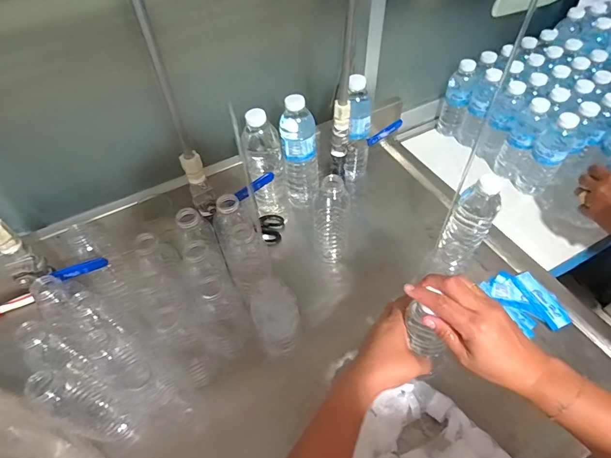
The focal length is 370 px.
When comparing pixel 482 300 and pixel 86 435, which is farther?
pixel 86 435

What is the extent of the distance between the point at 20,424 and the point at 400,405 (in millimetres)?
480

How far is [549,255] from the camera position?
715 millimetres

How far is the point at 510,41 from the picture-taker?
2.652 feet

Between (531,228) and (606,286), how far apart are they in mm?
1005

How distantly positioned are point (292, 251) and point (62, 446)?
1.386ft

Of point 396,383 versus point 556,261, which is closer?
point 396,383

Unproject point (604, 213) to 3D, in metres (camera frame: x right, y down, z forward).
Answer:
(0.470, -0.024, 0.586)

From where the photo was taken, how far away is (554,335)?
1.798 ft

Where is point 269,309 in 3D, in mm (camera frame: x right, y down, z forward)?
(-43, 97, 449)

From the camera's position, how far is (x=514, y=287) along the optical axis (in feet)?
1.94

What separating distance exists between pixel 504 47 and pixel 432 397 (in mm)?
741

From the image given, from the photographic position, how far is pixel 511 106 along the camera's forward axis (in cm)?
75.1

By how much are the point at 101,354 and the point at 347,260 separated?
0.40 meters

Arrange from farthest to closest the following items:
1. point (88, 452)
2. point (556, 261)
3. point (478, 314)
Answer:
1. point (556, 261)
2. point (88, 452)
3. point (478, 314)

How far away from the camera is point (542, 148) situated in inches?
27.30

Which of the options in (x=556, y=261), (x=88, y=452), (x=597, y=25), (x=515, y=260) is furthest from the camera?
(x=597, y=25)

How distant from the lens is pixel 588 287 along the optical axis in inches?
58.72

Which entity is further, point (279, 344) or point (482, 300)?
point (279, 344)

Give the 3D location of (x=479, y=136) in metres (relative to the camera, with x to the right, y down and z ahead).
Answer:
(0.386, -0.206, 0.828)

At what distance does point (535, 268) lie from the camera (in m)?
0.61

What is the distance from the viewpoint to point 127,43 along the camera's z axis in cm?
67.0

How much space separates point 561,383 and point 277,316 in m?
0.30
